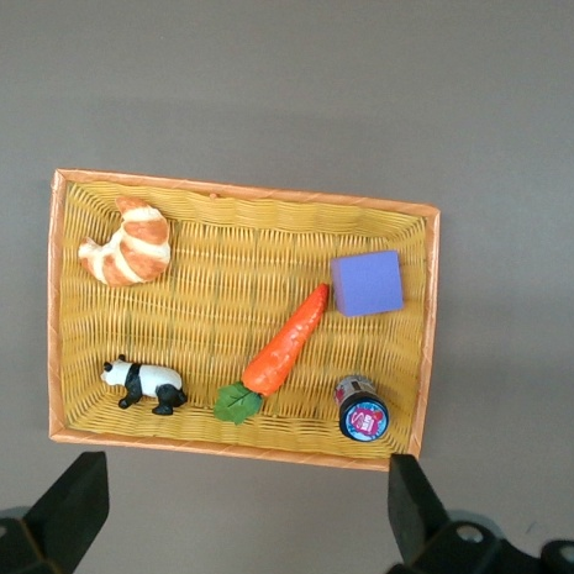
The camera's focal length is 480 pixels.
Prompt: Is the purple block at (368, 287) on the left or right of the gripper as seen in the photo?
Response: Right!

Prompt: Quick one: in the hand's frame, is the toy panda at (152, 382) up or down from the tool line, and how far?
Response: In the tool frame, the vertical correction needed to align with the toy panda at (152, 382) is 6 cm down.

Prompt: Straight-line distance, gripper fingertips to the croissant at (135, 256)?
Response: That's about 37 cm.

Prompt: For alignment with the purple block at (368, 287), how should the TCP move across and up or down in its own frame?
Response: The gripper should go 10 cm to the right and 5 cm up.

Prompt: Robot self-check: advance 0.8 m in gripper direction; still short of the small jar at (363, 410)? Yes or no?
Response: No

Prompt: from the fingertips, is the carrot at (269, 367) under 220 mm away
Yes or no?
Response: No

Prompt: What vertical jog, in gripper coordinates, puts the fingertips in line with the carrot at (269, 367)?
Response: For the arm to point straight at the carrot at (269, 367), its up/down shift in the gripper frame is 4 cm down.

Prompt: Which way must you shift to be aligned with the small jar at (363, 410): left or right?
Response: Hmm, right.

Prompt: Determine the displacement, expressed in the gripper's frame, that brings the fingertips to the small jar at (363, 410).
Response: Using the gripper's own axes, the move from the fingertips to the small jar at (363, 410) is 9 cm to the right, 7 cm down and 31 cm forward.

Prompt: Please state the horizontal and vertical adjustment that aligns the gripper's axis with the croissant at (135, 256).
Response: Aligning the claw with the croissant at (135, 256) in gripper coordinates takes 14 cm to the left and 8 cm up.

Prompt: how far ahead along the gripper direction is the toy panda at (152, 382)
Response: Approx. 36 cm.

